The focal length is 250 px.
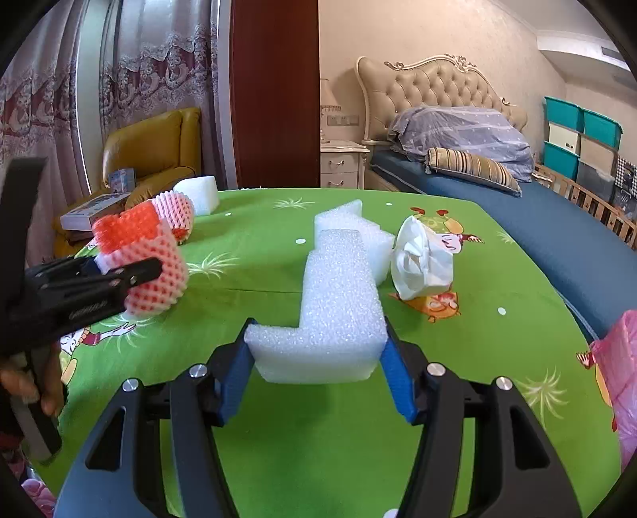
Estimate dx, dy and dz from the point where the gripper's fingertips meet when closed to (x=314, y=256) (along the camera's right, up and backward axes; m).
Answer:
(-0.003, 0.040, -0.011)

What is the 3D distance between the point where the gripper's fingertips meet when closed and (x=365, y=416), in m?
0.069

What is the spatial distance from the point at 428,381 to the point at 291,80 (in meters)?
0.784

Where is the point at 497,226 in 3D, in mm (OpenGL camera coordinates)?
(326, 65, -355)

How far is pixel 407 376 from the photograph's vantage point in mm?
72

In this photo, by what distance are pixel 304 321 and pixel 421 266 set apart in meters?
0.115

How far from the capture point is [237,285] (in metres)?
0.241

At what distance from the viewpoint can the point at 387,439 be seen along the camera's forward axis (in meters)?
0.118

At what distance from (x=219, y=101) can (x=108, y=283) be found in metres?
1.584

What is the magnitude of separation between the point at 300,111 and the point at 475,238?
61.0 cm

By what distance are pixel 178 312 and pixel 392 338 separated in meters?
0.200

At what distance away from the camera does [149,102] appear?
4.095ft

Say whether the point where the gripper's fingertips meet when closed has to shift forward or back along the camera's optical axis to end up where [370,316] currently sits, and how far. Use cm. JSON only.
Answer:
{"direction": "back", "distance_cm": 2.3}

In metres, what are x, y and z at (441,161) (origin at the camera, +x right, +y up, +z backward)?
(0.646, 0.526, -1.088)

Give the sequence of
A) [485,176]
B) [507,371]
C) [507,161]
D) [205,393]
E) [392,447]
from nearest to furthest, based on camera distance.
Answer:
[205,393] → [392,447] → [507,371] → [485,176] → [507,161]

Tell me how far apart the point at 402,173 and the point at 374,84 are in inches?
32.18

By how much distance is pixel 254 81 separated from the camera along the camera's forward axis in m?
0.564

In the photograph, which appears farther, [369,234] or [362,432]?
[369,234]

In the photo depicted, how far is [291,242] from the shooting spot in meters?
0.309

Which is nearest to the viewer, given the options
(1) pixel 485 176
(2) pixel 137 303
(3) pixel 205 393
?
(3) pixel 205 393

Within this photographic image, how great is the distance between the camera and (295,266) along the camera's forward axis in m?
0.267

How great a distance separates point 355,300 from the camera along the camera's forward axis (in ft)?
0.371

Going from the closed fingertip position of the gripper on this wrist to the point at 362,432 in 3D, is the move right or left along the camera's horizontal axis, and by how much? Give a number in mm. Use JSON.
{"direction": "right", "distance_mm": 27}

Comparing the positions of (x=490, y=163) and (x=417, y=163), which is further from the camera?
(x=417, y=163)

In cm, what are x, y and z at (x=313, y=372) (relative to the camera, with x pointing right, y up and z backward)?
(-0.2, -5.0, -10.5)

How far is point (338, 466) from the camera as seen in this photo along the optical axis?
0.106m

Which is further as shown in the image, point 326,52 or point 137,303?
point 326,52
